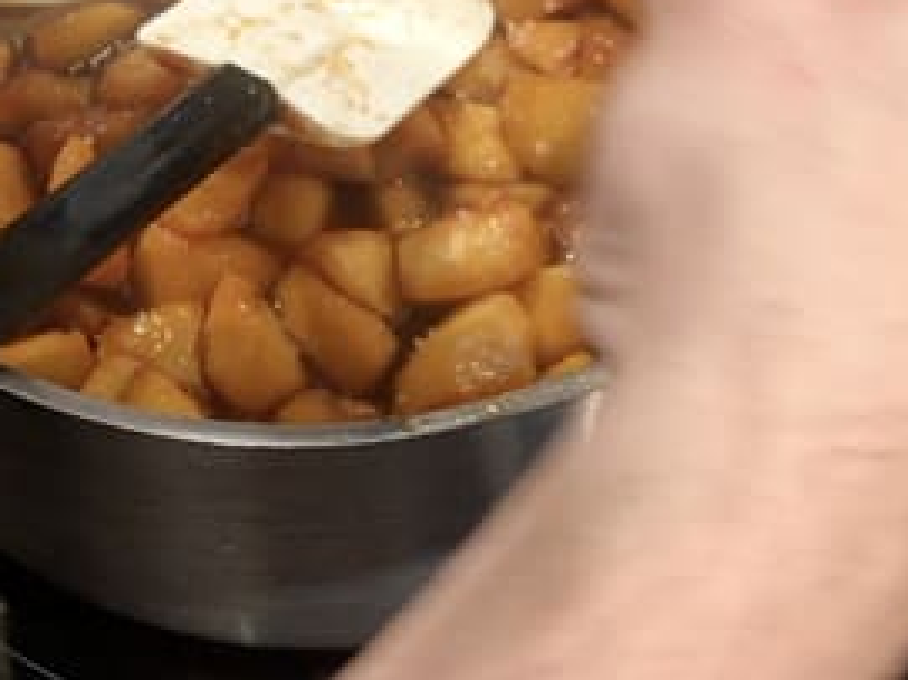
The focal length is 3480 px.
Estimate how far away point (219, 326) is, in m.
0.733
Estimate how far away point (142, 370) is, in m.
0.722
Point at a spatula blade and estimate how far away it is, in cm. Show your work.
Location: (333, 25)
Edge pixels: (149, 21), (487, 35)
Apparent span = sqrt((487 - 149)^2 + (35 - 21)^2) = 338 px
True span ≈ 7.4 cm
Distance = focal length * true span / apparent span = 3480 * 7.4 / 338 = 76.2 cm
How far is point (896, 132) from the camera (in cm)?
53.8
